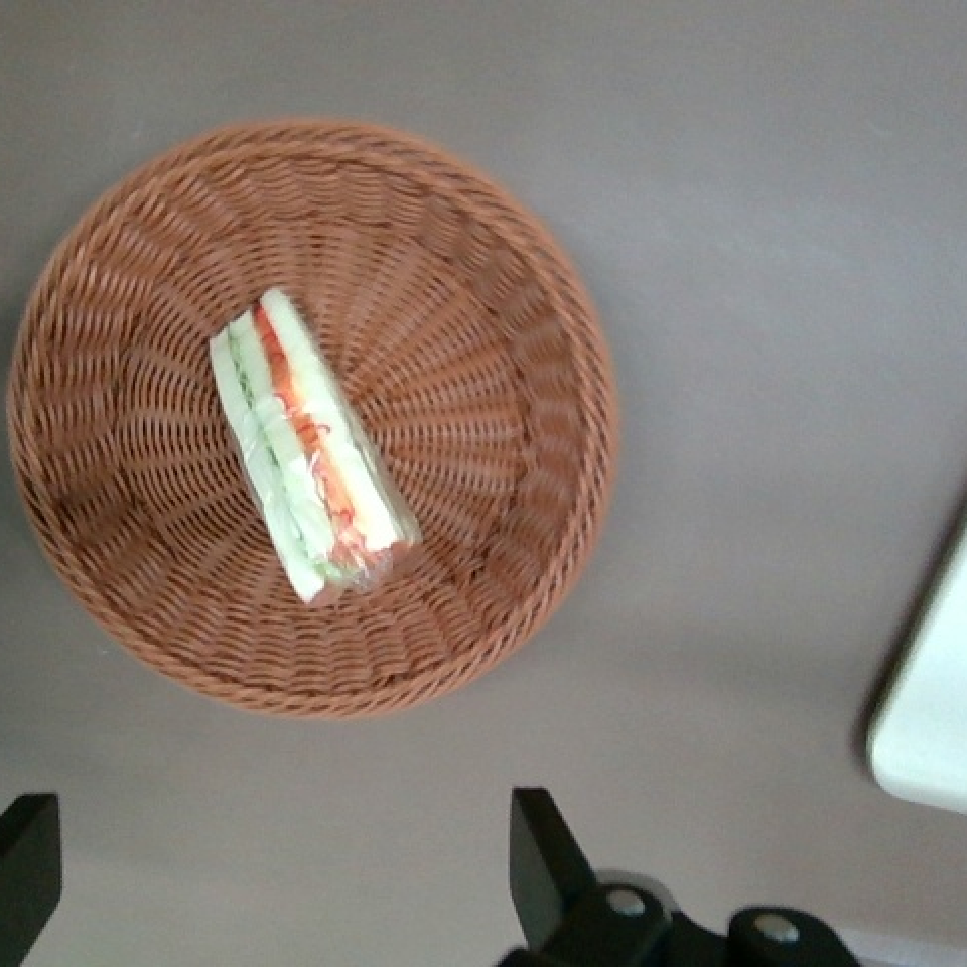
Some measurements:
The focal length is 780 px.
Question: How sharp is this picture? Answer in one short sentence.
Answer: It is slightly soft and grainy, but the main things are easy to make out.

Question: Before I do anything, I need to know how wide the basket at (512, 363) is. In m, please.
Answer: ~0.291 metres

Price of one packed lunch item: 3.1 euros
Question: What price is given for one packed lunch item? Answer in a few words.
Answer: 3.1 euros

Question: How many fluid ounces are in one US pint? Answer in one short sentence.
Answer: One US pint is 16 US fluid ounces.

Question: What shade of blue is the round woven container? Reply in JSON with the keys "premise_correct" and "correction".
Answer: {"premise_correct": false, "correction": "The round woven container is brown, not blue."}

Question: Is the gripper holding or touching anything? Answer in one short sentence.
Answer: No, the gripper isn't holding or touching anything.

